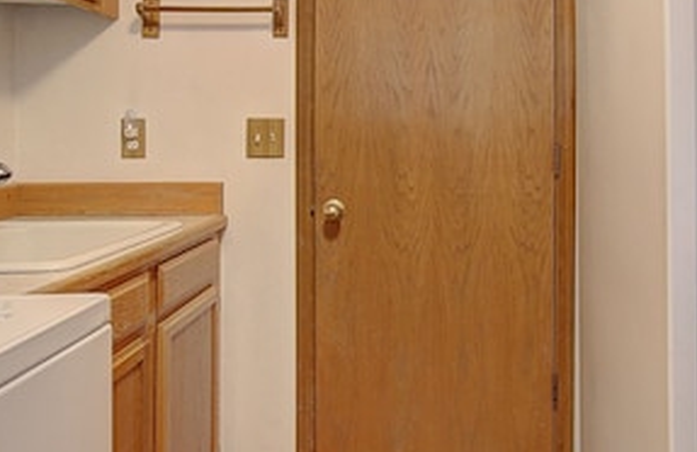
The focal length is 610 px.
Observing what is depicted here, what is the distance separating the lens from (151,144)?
212 centimetres

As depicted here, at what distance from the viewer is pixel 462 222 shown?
1972mm

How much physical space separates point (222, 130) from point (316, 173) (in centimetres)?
33

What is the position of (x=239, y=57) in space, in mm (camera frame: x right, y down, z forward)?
(-331, -547, 2037)

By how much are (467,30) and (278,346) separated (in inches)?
46.4

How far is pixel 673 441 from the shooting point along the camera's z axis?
1.11 m

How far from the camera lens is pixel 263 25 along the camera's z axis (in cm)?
201

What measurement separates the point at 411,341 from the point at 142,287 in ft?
2.76

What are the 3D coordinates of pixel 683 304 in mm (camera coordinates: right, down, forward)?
(619, 152, 1066)

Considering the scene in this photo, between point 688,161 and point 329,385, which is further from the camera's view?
point 329,385

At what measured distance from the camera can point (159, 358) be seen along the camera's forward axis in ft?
5.61

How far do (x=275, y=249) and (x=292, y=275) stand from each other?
0.33 feet

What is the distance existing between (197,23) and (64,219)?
710 millimetres

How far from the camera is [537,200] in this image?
1931mm

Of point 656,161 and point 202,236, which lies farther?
point 202,236

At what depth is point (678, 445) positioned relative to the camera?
111 centimetres

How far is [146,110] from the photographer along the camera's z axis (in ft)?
6.94

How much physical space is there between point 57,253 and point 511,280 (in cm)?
125

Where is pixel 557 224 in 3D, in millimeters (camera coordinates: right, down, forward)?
(682, 0, 1928)

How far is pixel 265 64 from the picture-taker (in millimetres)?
2024

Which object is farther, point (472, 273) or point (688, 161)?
point (472, 273)
